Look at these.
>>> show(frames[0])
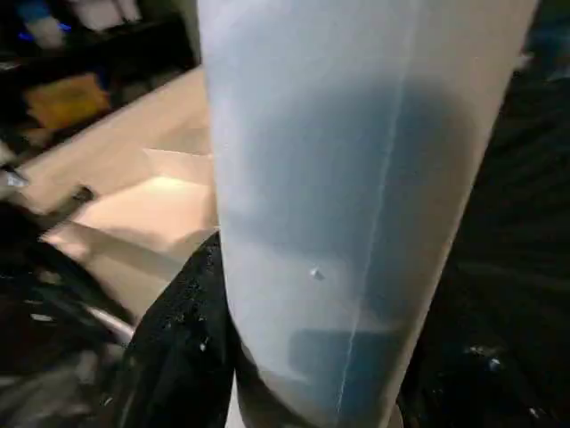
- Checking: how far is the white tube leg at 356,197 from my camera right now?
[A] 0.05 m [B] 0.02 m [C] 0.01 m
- [A] 0.05 m
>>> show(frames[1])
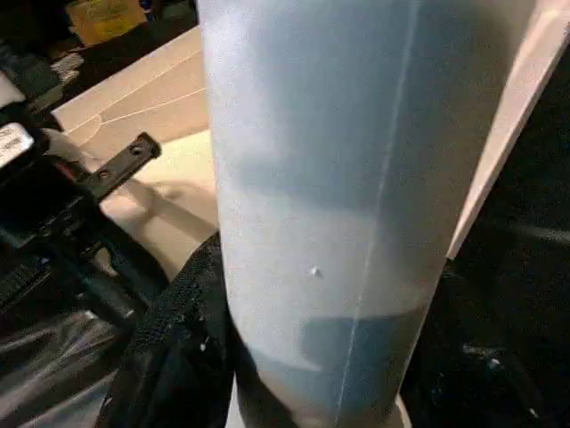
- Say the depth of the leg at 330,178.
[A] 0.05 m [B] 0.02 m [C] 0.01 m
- [A] 0.05 m
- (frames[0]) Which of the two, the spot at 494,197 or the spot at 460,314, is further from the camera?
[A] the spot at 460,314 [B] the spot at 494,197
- [B] the spot at 494,197
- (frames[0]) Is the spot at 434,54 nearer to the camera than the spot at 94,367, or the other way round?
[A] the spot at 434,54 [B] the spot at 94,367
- [A] the spot at 434,54
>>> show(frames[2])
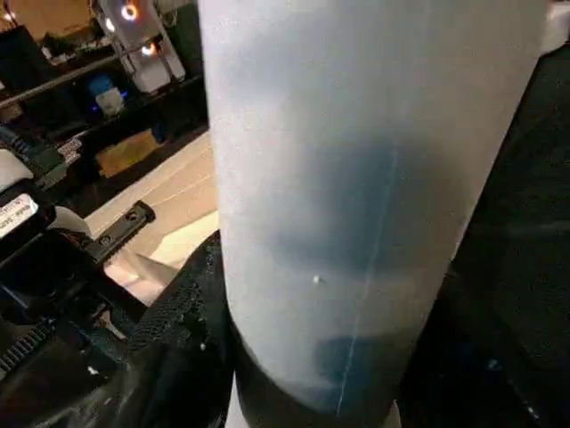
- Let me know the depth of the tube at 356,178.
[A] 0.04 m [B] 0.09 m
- [A] 0.04 m
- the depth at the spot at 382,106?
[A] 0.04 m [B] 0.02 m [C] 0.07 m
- [A] 0.04 m
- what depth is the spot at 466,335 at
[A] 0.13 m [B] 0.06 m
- [B] 0.06 m
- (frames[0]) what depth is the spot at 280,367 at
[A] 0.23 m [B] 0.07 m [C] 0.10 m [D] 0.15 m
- [B] 0.07 m
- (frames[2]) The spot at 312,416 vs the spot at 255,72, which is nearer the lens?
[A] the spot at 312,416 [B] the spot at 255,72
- [B] the spot at 255,72
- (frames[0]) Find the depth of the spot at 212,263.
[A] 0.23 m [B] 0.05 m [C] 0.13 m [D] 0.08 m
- [D] 0.08 m
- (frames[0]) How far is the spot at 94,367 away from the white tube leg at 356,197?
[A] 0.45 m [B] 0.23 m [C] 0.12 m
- [B] 0.23 m
